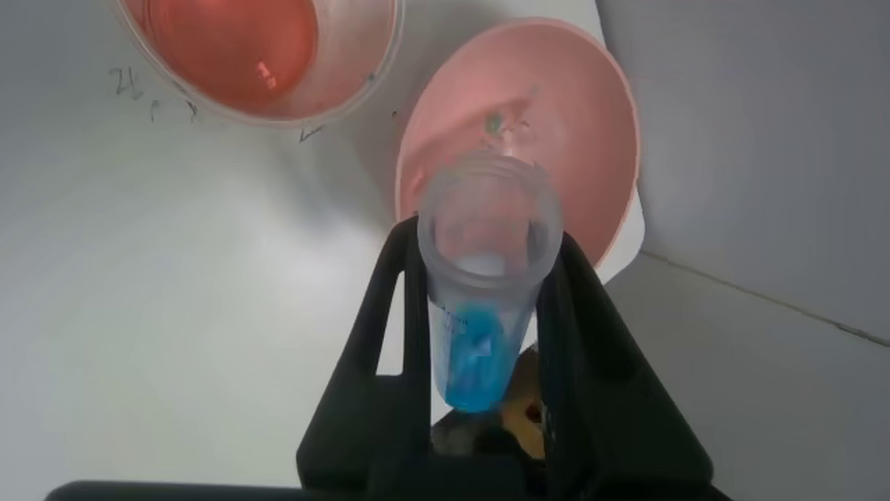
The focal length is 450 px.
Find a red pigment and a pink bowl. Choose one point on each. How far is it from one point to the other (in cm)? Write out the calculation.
Red pigment: pixel (237, 43), depth: about 20.9 cm
Pink bowl: pixel (533, 71), depth: about 24.7 cm
Gap in the image plane: about 14.6 cm
Depth gap = 24.7 - 20.9 = 3.8 cm
Straight-line distance = sqrt(gap in the image plane^2 + depth gap^2) = sqrt(14.6^2 + 3.8^2) = 15.1 cm
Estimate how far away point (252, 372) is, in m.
0.268
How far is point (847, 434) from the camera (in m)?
0.340
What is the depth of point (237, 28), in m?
0.208
